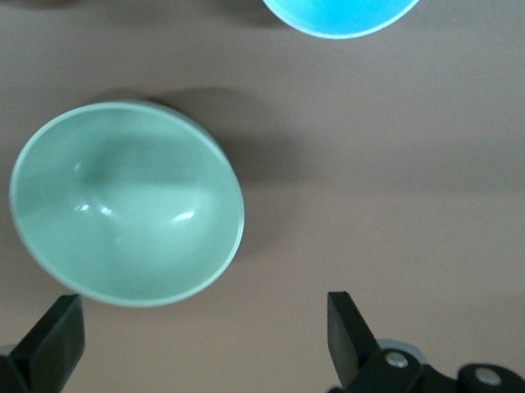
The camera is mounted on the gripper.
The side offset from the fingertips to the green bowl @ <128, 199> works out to 0.063 m to the left.
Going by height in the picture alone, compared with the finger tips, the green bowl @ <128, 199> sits higher.
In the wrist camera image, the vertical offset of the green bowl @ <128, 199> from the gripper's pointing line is 0.007 m up.
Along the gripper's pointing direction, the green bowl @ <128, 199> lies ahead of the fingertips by 0.134 m.
